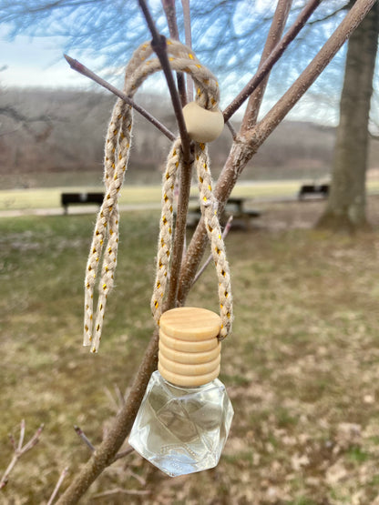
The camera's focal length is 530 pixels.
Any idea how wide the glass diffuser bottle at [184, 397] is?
39 millimeters

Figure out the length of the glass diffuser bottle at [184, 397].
78 millimeters

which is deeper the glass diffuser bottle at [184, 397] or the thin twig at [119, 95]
The glass diffuser bottle

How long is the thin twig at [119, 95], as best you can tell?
51 millimeters

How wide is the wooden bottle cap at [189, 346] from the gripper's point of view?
25 millimeters

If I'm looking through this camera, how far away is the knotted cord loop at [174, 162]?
220 millimeters

